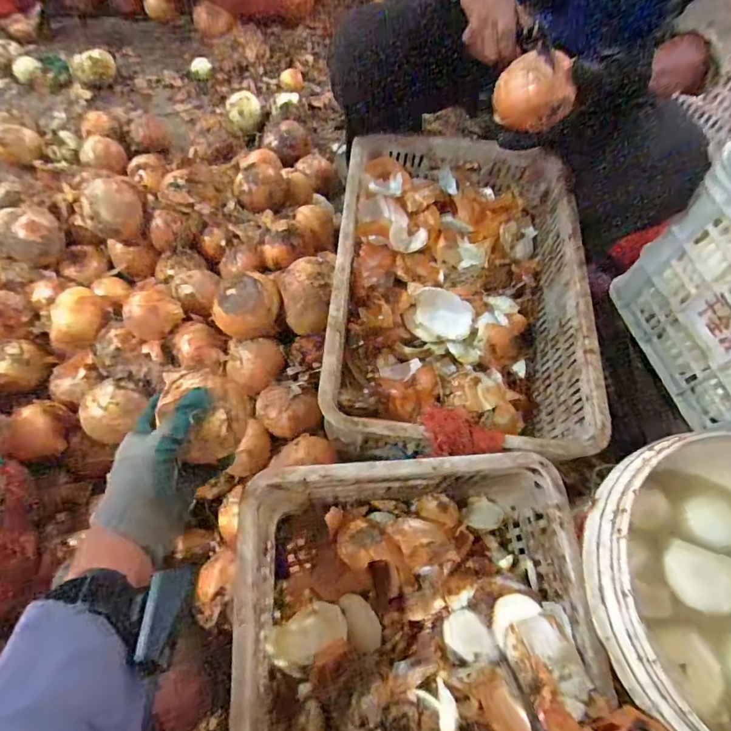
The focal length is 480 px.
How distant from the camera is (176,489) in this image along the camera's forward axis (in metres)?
0.468

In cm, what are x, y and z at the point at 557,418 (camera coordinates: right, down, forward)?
(28.6, 7.9, 71.3)

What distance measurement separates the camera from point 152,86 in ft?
3.881

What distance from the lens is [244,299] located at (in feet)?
2.232

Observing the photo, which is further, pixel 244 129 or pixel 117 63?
pixel 117 63

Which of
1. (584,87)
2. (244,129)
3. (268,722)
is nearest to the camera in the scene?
(268,722)

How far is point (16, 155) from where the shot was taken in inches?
39.50

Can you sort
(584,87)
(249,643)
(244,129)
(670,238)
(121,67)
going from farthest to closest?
(121,67), (244,129), (584,87), (670,238), (249,643)

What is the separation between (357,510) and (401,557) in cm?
8.7

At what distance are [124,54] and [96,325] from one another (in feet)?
2.868

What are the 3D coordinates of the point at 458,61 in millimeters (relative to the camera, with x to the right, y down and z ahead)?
(153, -503, 790)

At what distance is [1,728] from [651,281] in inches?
35.02

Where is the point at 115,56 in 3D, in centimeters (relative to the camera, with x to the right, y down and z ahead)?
(-62.3, -77.0, 119.1)

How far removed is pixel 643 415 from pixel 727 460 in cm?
26.8

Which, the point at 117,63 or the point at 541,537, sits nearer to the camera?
the point at 541,537

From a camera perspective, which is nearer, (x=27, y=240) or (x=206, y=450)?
(x=206, y=450)

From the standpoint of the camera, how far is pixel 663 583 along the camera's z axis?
54.9cm

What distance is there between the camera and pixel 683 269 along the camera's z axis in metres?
0.693

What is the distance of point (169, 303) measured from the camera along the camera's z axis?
2.341ft

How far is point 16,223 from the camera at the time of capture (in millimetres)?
745

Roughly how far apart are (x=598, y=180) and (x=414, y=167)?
1.022 ft

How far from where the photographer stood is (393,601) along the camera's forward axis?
1.962ft

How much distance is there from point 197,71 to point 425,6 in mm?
692
